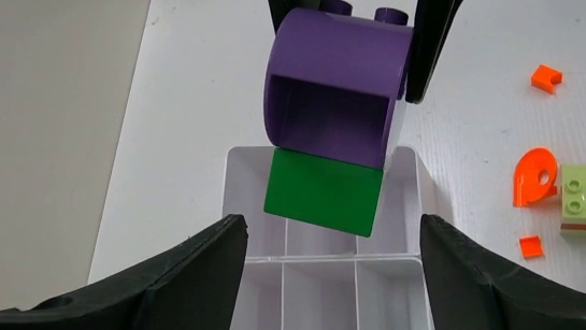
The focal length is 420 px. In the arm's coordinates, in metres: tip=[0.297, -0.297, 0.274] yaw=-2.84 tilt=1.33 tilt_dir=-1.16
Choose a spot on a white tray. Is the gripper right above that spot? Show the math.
White tray: at (329, 303)
Where the gripper would land: (329, 223)
Offset right in the image ≈ -0.111 m
Offset up in the image ≈ 0.003 m
Image right, in the arm's axes = (cos(yaw), sin(yaw)) = (cos(-2.84), sin(-2.84)) = (-0.955, -0.297)
Image up, in the arm's axes = (-sin(yaw), cos(yaw)) = (0.297, -0.955)
Move = offset right × image right + offset up × image up = -0.111 × (-0.955, -0.297) + 0.003 × (0.297, -0.955) = (0.107, 0.030) m
New position = tip + move = (0.297, -0.297) + (0.107, 0.030) = (0.404, -0.267) m
Distance to move = √(0.107² + 0.030²) = 0.111 m
Lined up (within 0.02 m)? 0.111 ≥ 0.02, so no
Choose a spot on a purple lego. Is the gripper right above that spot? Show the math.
Purple lego: at (334, 83)
Where the gripper would land: (329, 223)
Offset right in the image ≈ 0.028 m
Offset up in the image ≈ 0.014 m
Image right, in the arm's axes = (cos(yaw), sin(yaw)) = (cos(-2.84), sin(-2.84)) = (-0.955, -0.297)
Image up, in the arm's axes = (-sin(yaw), cos(yaw)) = (0.297, -0.955)
Move = offset right × image right + offset up × image up = 0.028 × (-0.955, -0.297) + 0.014 × (0.297, -0.955) = (-0.023, -0.022) m
New position = tip + move = (0.297, -0.297) + (-0.023, -0.022) = (0.274, -0.319) m
Distance to move = √((-0.023)² + (-0.022)²) = 0.032 m
Lined up (within 0.02 m)? 0.032 ≥ 0.02, so no
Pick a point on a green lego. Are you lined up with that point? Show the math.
Green lego: at (317, 190)
Where the gripper would land: (329, 223)
Offset right in the image ≈ 0.013 m (as if seen from straight overhead; perspective puts the point's pixel left of the landing spot)
Offset up in the image ≈ -0.002 m
Image right, in the arm's axes = (cos(yaw), sin(yaw)) = (cos(-2.84), sin(-2.84)) = (-0.955, -0.297)
Image up, in the arm's axes = (-sin(yaw), cos(yaw)) = (0.297, -0.955)
Move = offset right × image right + offset up × image up = 0.013 × (-0.955, -0.297) + (-0.002) × (0.297, -0.955) = (-0.013, -0.002) m
New position = tip + move = (0.297, -0.297) + (-0.013, -0.002) = (0.284, -0.299) m
Distance to move = √((-0.013)² + (-0.002)²) = 0.013 m
Lined up (within 0.02 m)? 0.013 < 0.02, so yes
